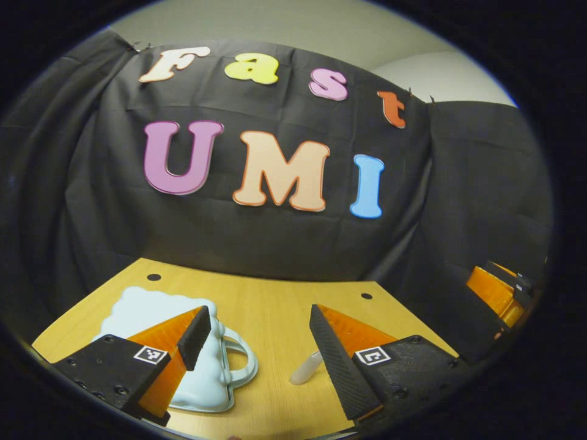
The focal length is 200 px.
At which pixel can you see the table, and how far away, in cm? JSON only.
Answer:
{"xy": [275, 305], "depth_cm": 58.7}

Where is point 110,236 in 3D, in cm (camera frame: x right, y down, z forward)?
(-76.3, 7.8, 55.2)

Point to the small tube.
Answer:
(307,368)

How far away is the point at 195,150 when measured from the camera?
1.847 ft

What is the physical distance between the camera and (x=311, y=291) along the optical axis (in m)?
0.73

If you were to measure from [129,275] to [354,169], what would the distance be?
3.198 ft

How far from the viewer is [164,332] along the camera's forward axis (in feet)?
0.25

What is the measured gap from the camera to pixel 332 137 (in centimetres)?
69.0

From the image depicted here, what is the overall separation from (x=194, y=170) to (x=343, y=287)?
2.622ft

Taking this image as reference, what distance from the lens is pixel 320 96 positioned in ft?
2.17

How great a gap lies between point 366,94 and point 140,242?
126.6cm

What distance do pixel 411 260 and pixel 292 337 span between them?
781 mm

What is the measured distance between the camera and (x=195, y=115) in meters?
0.55

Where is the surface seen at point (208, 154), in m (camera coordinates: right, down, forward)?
(-0.276, -0.252, 0.577)

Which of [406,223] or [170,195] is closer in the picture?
[170,195]

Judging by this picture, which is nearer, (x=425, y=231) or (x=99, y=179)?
(x=99, y=179)

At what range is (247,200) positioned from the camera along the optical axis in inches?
24.95

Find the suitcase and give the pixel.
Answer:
(144, 311)

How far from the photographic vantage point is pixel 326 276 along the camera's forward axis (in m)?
0.81
